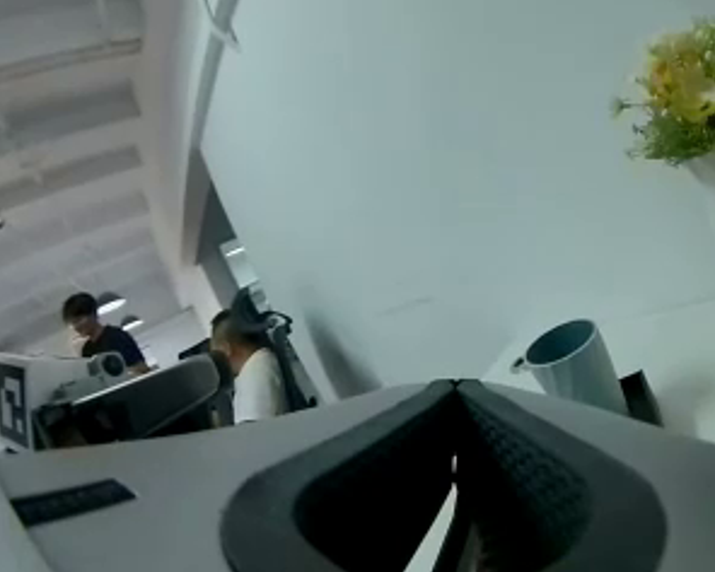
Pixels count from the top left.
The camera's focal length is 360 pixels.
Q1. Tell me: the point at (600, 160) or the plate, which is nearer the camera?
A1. not found

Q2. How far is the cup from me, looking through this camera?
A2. 29.3 centimetres

